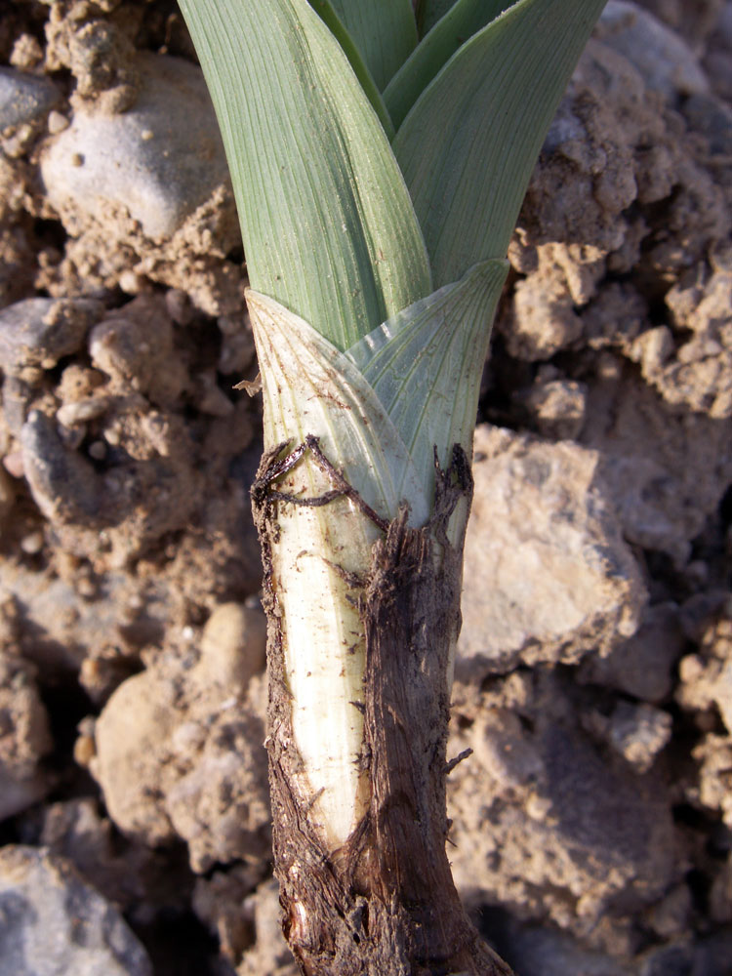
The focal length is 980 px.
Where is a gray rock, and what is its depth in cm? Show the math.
Pixel: (542, 558)
Edges: (534, 439), (548, 660)
Span in the image = sqrt((548 - 534)^2 + (660 - 439)^2) = 221 px
True span ≈ 2.9 cm
Distance = focal length * true span / span in the image = 980 * 2.9 / 221 = 12.9 cm
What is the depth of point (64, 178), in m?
0.129
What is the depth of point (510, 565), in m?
0.130
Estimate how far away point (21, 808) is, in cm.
14.2
